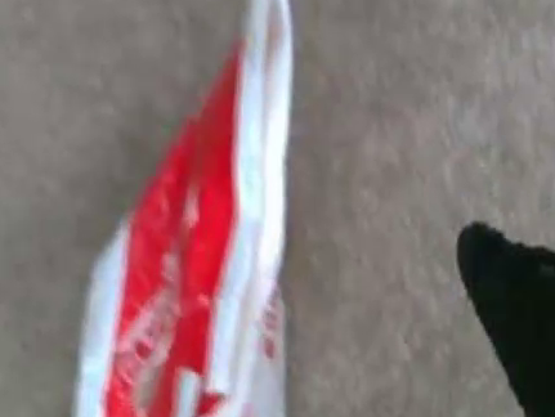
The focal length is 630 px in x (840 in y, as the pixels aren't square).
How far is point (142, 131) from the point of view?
267 millimetres

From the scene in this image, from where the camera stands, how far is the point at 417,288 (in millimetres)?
272

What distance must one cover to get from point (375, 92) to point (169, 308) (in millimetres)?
133

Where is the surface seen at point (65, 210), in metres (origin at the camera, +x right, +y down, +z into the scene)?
(-0.088, 0.000, 0.251)

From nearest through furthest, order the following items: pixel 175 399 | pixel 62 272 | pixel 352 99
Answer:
pixel 175 399
pixel 62 272
pixel 352 99

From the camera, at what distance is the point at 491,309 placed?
4.79 inches

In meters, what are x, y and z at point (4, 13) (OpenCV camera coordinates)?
(-0.124, -0.067, 0.273)

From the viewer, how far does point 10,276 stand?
0.24 metres

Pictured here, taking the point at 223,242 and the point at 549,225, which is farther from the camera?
the point at 549,225

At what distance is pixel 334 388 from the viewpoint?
0.26 metres

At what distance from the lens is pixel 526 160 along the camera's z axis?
0.29 meters

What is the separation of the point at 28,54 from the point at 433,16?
0.601ft

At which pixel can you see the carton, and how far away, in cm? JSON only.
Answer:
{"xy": [195, 353], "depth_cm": 17.6}

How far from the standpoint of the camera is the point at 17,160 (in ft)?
0.83

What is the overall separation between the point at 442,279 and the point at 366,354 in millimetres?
40

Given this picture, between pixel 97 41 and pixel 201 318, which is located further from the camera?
pixel 97 41

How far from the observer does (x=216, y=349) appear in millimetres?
175

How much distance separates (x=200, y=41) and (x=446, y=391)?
0.495 feet
